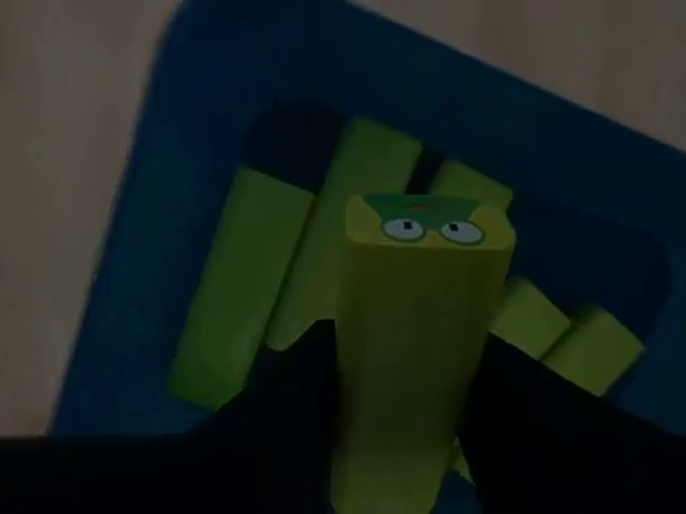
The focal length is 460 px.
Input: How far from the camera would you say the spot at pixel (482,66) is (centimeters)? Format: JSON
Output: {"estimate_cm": 15.6}
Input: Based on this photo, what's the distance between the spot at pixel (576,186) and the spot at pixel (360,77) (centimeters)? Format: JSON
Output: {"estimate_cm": 8.6}
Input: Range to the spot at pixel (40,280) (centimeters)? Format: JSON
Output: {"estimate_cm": 15.4}
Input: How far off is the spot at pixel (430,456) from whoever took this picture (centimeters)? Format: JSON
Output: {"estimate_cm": 8.9}
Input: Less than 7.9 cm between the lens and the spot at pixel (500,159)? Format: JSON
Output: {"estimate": false}
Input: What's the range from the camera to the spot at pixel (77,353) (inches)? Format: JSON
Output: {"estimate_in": 6.2}
